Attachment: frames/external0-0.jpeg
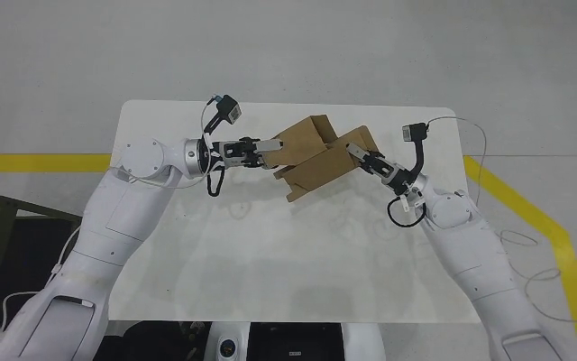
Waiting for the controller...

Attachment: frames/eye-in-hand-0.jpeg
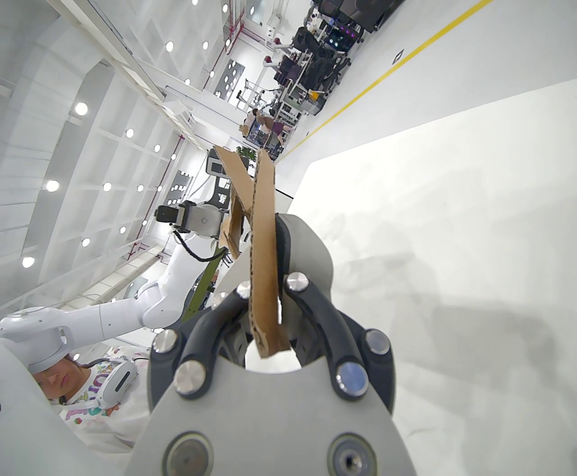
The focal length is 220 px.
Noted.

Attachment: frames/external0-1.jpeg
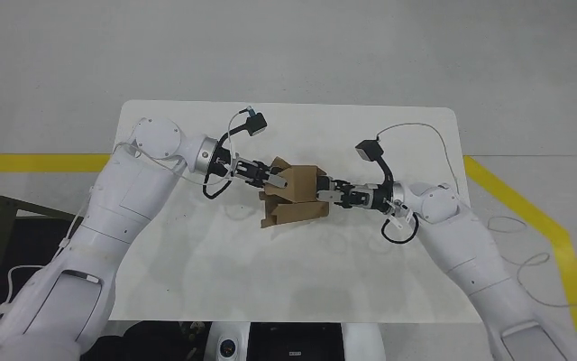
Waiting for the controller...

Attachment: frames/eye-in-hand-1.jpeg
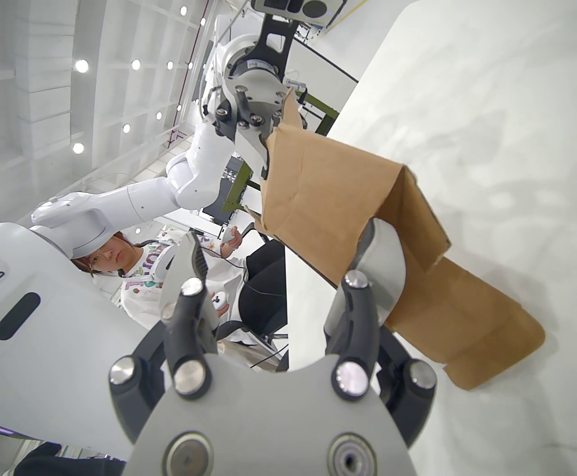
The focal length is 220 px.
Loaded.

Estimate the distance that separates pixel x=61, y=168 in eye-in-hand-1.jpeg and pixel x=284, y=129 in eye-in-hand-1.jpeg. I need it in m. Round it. 5.7
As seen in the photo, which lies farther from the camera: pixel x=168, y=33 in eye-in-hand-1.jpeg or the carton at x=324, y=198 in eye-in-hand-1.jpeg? pixel x=168, y=33 in eye-in-hand-1.jpeg
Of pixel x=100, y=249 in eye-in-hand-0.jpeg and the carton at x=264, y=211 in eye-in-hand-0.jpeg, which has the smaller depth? carton at x=264, y=211 in eye-in-hand-0.jpeg
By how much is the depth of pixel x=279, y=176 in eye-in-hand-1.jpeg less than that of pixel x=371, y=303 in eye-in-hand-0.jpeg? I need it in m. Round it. 0.1
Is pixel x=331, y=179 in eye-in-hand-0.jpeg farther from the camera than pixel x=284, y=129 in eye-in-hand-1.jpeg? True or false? True.
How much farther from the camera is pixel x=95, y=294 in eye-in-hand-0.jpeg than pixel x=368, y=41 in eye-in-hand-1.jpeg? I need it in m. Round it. 3.0
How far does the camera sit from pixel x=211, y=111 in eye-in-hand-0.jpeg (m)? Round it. 3.9
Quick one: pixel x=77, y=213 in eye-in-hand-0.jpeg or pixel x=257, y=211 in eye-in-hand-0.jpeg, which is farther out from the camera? pixel x=77, y=213 in eye-in-hand-0.jpeg
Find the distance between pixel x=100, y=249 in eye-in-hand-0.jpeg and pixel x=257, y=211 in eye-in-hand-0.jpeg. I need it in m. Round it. 6.9
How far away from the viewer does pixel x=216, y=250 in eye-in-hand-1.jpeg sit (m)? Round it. 0.9
